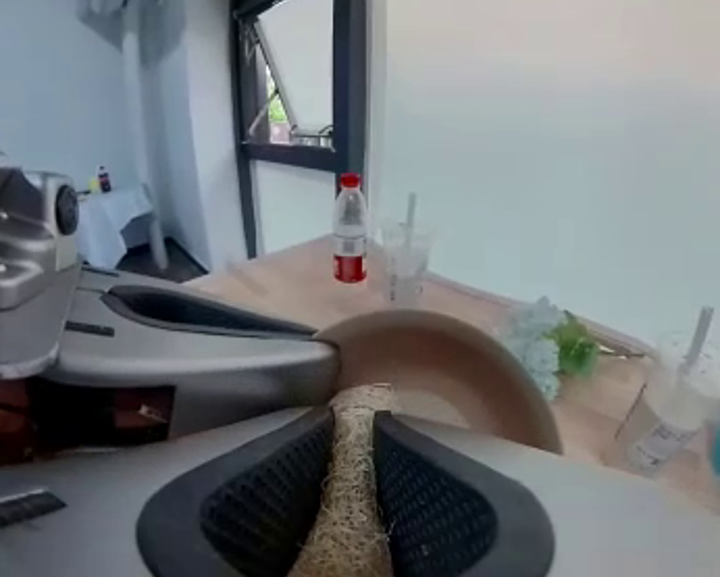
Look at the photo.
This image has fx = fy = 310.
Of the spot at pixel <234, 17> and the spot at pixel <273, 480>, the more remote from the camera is the spot at pixel <234, 17>.
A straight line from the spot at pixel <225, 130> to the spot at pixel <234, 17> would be 615 millimetres long.
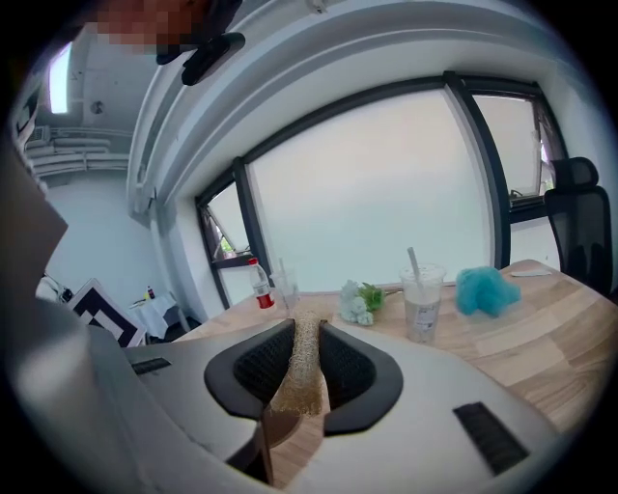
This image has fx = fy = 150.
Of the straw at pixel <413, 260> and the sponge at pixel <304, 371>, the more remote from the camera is the straw.
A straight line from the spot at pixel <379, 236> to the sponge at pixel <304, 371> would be 840 millimetres long.
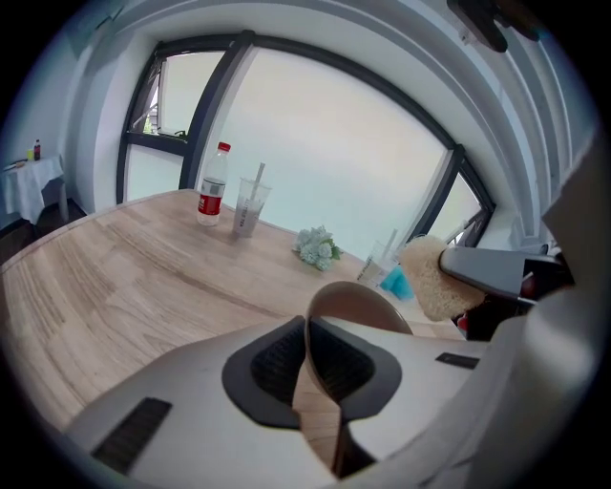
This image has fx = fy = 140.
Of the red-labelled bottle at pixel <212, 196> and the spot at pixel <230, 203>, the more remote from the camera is the spot at pixel <230, 203>.
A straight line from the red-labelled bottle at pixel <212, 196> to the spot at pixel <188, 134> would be 738 millimetres long.
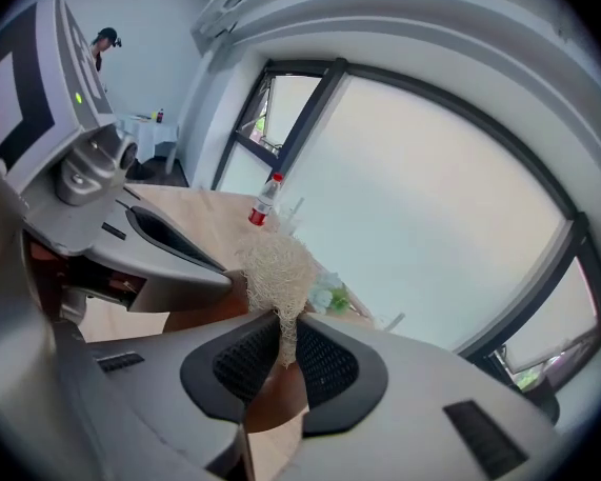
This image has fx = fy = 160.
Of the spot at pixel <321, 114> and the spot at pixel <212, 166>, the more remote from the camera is the spot at pixel <212, 166>.
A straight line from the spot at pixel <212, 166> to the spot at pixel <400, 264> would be 1909 millimetres long.
